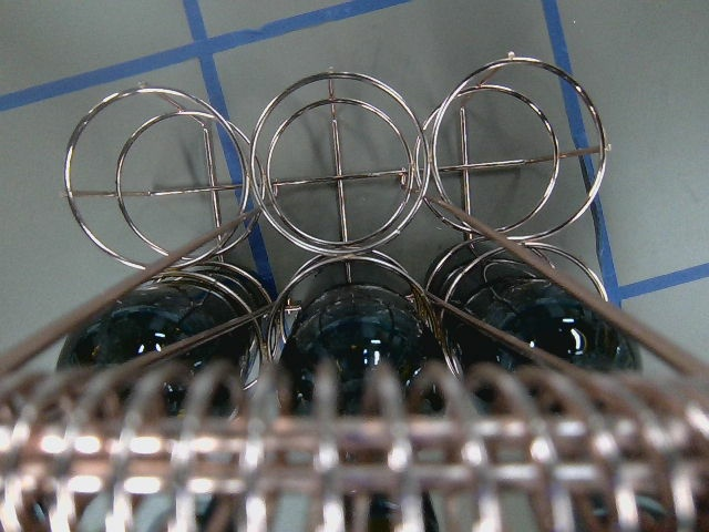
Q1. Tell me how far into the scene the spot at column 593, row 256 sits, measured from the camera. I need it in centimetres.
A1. 36.7 cm.

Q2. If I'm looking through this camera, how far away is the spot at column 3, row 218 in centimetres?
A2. 35.1 cm.

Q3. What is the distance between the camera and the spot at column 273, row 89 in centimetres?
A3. 34.7 cm.

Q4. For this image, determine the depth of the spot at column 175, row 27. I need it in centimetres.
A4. 34.2 cm.

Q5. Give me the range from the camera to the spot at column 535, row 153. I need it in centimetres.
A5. 35.8 cm.

